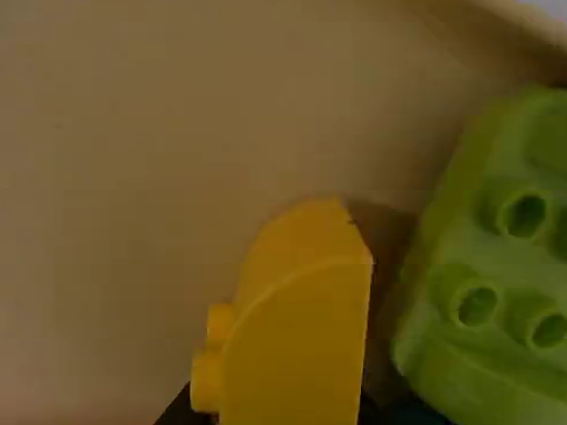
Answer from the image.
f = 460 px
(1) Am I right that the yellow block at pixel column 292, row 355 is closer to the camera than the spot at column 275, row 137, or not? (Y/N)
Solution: Y
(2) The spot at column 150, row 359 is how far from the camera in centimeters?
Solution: 9.1 cm
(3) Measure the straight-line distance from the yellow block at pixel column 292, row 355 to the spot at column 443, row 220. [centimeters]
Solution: 3.3 cm
